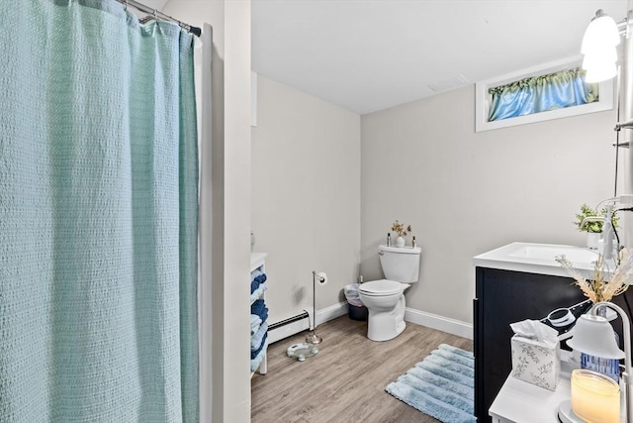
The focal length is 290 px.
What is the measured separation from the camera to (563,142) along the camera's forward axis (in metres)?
2.31

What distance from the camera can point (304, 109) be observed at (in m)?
2.99

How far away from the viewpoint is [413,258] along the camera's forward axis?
300 centimetres

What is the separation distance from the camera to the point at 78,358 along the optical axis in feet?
2.49

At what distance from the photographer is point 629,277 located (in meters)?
1.16

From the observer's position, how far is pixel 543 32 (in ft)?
6.41

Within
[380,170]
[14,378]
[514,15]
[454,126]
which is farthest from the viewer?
[380,170]

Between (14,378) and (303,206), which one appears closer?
(14,378)

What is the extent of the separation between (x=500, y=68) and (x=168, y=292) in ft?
9.66

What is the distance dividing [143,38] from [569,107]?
2.92 metres

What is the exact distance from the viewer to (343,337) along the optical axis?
2.77 m

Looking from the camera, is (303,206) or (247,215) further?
(303,206)

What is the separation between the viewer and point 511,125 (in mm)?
2529

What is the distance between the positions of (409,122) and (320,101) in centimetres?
100

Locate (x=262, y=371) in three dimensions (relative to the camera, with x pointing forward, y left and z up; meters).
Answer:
(2.14, 0.40, -1.19)

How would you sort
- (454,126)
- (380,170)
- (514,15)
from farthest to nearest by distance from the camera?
(380,170), (454,126), (514,15)

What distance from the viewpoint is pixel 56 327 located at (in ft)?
2.46

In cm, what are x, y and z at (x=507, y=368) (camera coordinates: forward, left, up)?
(150, -99, -81)

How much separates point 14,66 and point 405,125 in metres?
3.11

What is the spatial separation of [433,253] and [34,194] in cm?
301

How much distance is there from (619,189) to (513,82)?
1.21 meters

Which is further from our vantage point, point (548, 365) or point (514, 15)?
point (514, 15)

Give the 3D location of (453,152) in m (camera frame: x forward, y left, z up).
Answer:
(2.87, -1.36, 0.59)
